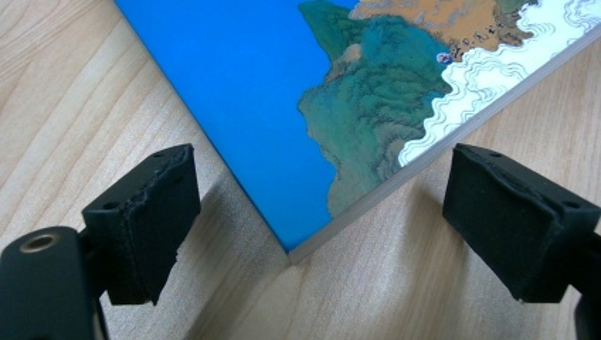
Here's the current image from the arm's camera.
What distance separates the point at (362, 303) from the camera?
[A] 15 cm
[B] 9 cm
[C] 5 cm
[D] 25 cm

B

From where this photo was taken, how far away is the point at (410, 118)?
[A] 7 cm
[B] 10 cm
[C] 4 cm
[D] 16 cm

B

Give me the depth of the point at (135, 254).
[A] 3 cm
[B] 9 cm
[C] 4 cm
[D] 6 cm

D

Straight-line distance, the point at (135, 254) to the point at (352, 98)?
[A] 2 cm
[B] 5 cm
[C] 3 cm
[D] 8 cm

D

